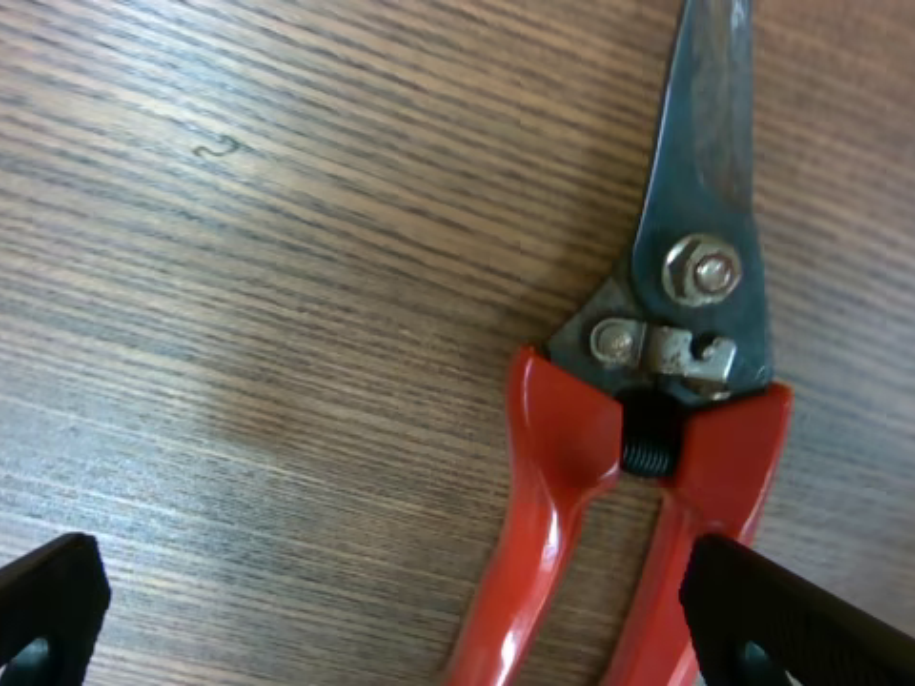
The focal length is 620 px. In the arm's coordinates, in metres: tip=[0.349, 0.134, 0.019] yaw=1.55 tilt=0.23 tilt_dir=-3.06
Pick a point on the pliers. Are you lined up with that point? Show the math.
Pliers: pixel (647, 397)
Going straight down, the gripper lands at: (399, 474)
Error right in the picture ≈ 0.045 m
Error up in the picture ≈ 0.020 m
Picture right, in the arm's axes = (cos(yaw), sin(yaw)) = (cos(1.55), sin(1.55)) = (0.021, 1.000)
Picture up, in the arm's axes = (-sin(yaw), cos(yaw)) = (-1.000, 0.021)
Move = error right · picture right + error up · picture up = 0.045 · (0.021, 1.000) + 0.020 · (-1.000, 0.021) = (-0.019, 0.045) m
New position = tip + move = (0.349, 0.134) + (-0.019, 0.045) = (0.330, 0.179) m
Length of the move = √((-0.019)² + 0.045²) = 0.049 m
Lined up (within 0.02 m)? 0.049 ≥ 0.02, so no
